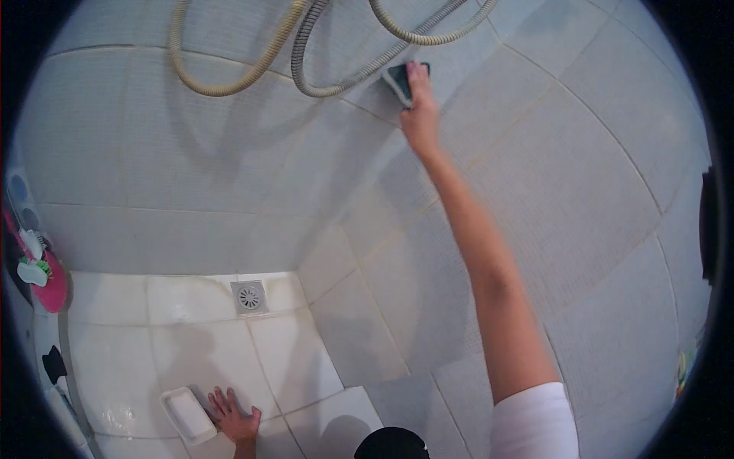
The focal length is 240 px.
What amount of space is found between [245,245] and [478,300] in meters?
0.549

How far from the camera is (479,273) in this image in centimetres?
24.5

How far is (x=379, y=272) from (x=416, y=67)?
0.434 meters

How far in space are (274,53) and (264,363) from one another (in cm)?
68.2

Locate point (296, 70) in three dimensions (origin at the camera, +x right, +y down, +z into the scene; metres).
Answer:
(-0.075, -0.179, 0.221)

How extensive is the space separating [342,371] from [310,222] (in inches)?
18.46

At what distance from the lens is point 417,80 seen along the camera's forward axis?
12.07 inches

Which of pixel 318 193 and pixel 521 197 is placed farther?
pixel 318 193

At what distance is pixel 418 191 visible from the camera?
18.72 inches

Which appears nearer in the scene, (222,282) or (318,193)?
(318,193)

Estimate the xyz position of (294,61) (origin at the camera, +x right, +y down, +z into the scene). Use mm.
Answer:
(-74, -185, 209)

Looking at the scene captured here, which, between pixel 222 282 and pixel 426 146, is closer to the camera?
pixel 426 146

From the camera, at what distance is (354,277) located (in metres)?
0.597

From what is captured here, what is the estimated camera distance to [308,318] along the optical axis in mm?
721

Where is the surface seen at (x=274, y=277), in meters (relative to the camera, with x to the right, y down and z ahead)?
(-0.292, 0.175, 0.745)

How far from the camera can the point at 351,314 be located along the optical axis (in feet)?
1.953

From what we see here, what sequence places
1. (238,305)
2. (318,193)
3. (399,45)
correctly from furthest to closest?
(238,305)
(318,193)
(399,45)

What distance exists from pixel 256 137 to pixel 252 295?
51.6 centimetres

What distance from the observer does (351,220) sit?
2.009 feet

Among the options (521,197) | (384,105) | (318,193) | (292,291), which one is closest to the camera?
(521,197)

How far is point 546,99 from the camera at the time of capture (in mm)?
264

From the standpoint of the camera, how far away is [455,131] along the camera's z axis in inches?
15.72

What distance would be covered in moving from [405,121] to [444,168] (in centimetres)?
10.1
